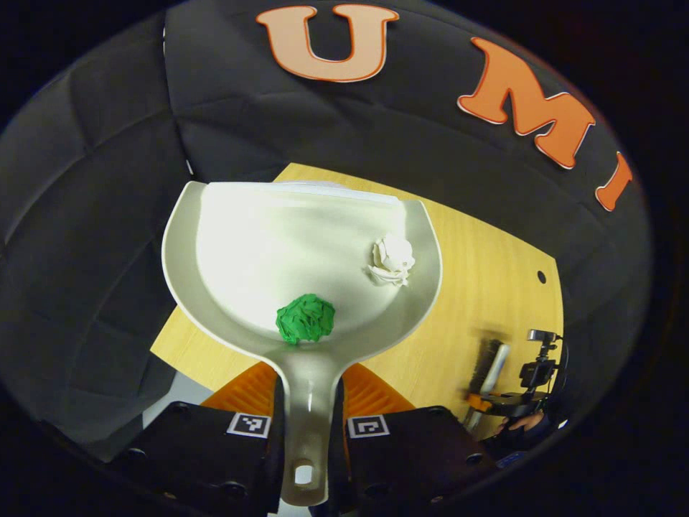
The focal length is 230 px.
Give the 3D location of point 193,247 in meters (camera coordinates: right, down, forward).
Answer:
(-0.109, -0.010, 0.140)

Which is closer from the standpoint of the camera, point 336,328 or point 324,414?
point 324,414

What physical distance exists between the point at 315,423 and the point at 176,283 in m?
0.116

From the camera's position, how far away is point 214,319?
119 millimetres

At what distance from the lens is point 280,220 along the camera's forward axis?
6.77 inches

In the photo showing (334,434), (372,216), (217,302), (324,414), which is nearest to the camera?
(334,434)

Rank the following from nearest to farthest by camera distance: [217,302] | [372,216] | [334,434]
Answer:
[334,434] < [217,302] < [372,216]

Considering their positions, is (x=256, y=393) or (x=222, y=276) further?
(x=222, y=276)

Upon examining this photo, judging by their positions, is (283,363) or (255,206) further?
(255,206)

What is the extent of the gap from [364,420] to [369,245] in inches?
5.56

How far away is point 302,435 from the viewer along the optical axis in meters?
0.074

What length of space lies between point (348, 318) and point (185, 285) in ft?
0.365

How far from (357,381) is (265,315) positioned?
7.7 cm

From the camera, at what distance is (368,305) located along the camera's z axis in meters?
0.161

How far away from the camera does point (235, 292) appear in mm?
142

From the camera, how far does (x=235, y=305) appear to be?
0.138m

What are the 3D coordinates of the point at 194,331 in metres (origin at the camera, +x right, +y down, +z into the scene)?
(-0.247, 0.142, 0.308)

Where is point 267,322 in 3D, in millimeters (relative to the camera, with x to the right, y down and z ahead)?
(-50, 49, 140)

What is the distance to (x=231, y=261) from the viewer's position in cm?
15.0

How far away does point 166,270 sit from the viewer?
0.346 ft

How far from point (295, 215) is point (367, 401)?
0.152m

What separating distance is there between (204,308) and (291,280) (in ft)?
0.211

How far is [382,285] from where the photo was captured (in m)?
0.171
